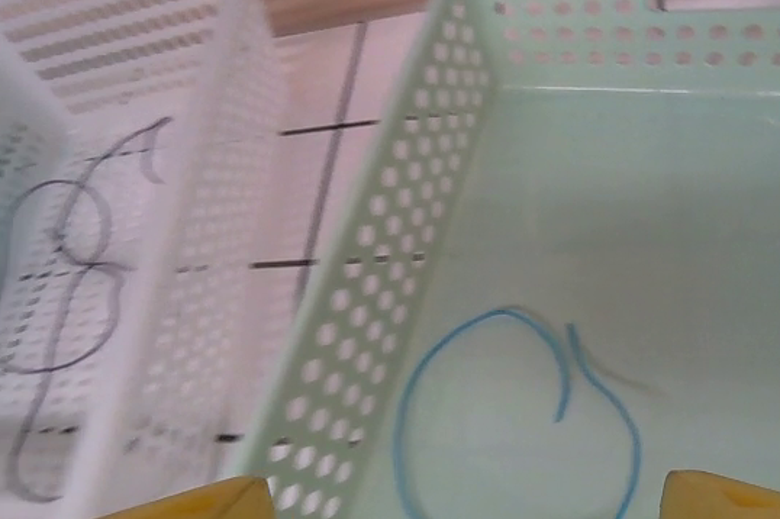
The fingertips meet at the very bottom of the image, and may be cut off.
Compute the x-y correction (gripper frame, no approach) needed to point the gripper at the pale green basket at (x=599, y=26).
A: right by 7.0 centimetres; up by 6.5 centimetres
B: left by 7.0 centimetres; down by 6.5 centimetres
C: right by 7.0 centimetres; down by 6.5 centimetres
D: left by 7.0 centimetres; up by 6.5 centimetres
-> A
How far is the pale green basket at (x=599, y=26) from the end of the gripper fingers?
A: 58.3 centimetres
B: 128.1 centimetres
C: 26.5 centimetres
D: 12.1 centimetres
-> C
